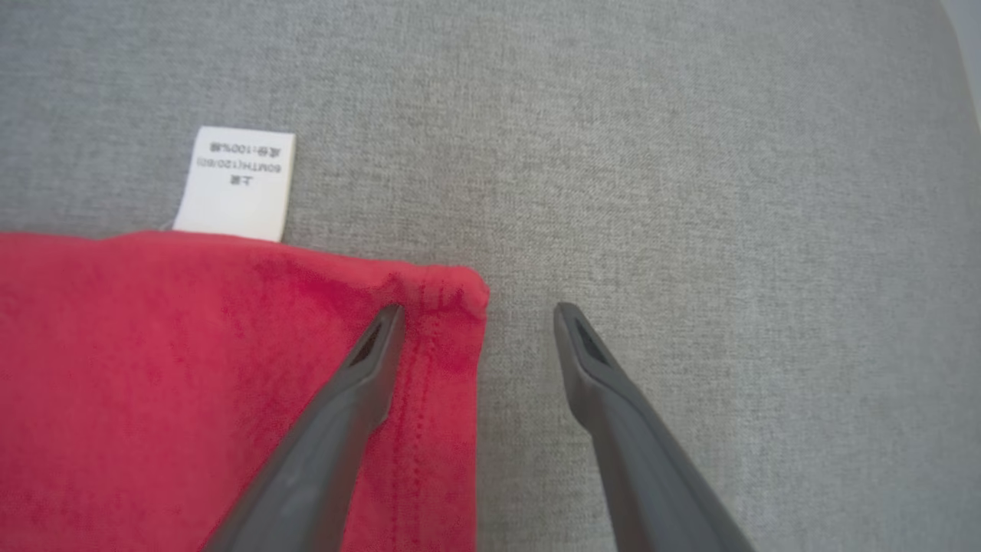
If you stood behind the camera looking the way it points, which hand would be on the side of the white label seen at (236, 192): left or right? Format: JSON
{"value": "left"}
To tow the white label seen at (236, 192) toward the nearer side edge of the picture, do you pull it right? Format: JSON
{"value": "no"}
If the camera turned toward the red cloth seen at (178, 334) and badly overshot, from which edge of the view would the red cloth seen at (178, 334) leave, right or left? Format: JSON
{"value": "right"}
